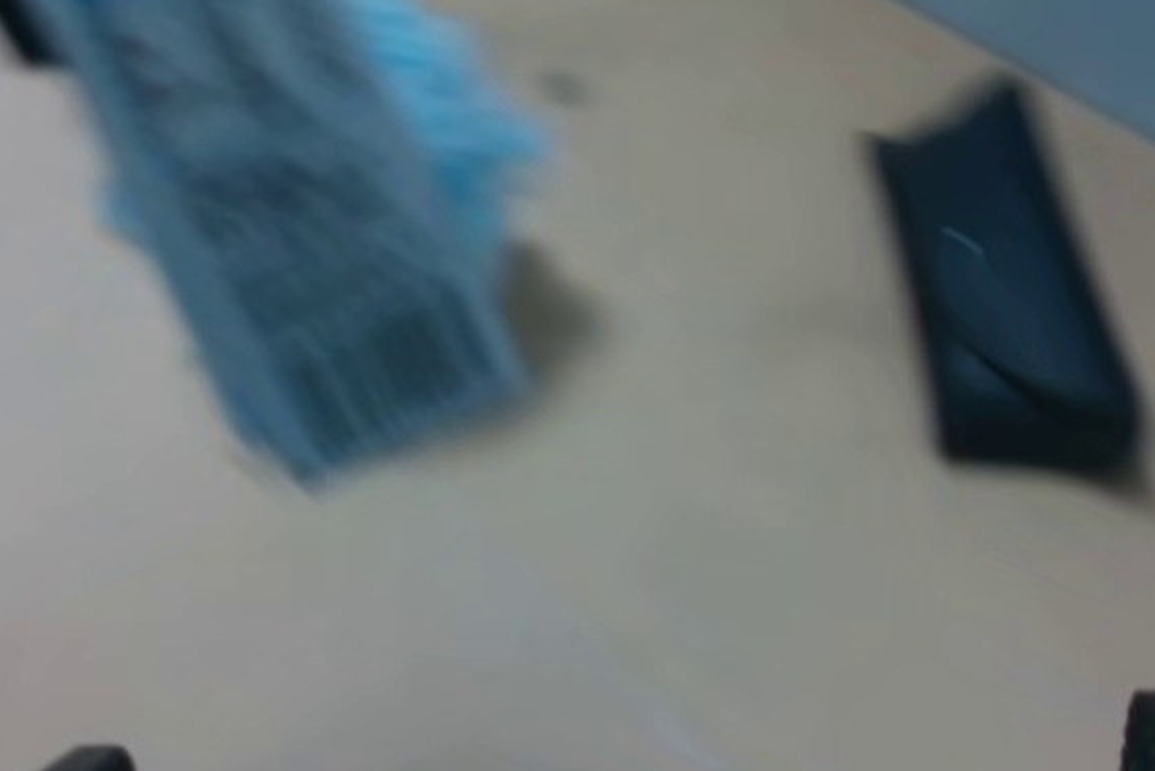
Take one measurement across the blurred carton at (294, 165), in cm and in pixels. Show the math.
Physical size ≈ 3.8 cm
Endpoints: (142, 240), (396, 115)
Size in the image = √((396 − 142)² + (240 − 115)²) = 283 px
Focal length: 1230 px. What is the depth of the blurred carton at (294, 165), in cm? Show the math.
Depth = focal length × physical size / size in the image = 1230 × 3.8 / 283 = 16.5 cm
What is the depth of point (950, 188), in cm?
49.4
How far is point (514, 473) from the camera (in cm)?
46.4
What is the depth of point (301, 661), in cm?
41.6
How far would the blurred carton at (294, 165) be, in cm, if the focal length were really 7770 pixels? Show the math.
Depth = focal length × physical size / size in the image = 7770 × 3.8 / 283 = 104.3 cm
